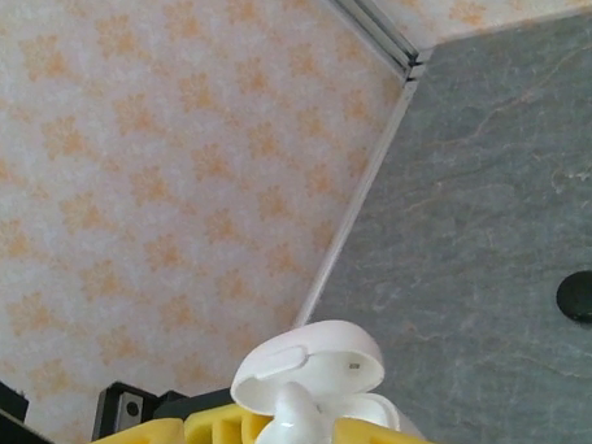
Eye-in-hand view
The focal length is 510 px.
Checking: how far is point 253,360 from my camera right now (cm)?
Roughly 13.6 cm.

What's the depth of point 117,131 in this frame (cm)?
Roughly 64.3 cm.

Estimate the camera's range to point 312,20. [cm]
Roughly 79.3 cm.

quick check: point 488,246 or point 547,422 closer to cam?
Point 547,422.

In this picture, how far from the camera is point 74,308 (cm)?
Roughly 63.6 cm.

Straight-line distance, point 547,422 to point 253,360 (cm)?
Roughly 43.0 cm.

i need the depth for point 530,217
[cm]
Roughly 57.2 cm.

